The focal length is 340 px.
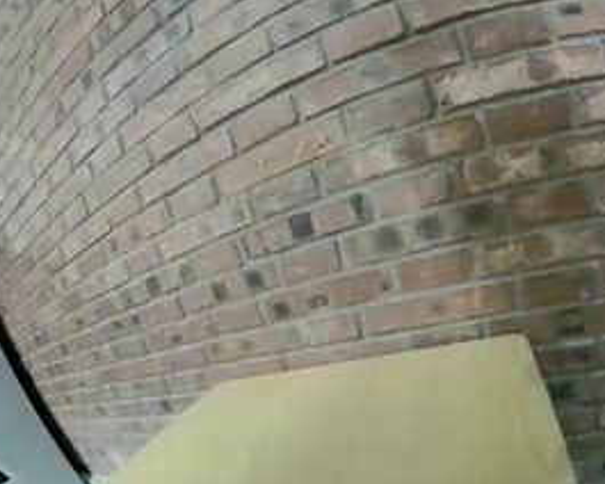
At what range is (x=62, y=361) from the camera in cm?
100.3

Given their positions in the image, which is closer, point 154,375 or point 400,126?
point 400,126

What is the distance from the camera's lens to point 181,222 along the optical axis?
2.196ft

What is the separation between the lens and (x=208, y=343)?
27.63 inches

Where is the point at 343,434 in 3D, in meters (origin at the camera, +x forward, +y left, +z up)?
(0.346, -0.046, -0.217)

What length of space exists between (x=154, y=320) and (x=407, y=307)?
570 mm

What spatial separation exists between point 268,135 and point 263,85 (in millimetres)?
80

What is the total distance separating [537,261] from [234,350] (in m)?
0.572

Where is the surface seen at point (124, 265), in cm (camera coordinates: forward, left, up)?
(76.1, 40.8, -3.9)

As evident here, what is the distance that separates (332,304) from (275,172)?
0.235 meters

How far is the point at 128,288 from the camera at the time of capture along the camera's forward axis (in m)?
0.771

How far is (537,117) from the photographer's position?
409 millimetres

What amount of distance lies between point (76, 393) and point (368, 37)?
51.28 inches

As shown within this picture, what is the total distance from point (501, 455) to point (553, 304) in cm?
29.7

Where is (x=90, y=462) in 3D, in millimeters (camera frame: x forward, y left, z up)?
(1147, 945, -868)

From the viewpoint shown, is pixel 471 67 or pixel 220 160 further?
pixel 220 160

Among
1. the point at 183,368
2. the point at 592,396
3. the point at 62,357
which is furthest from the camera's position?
the point at 62,357

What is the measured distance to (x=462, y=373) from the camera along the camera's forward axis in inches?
15.30

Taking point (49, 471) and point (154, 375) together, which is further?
point (49, 471)

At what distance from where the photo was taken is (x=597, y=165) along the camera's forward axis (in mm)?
382

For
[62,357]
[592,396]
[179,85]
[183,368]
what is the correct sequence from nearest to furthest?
[592,396] < [179,85] < [183,368] < [62,357]

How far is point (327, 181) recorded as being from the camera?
543 mm

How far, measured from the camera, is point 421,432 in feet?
0.977
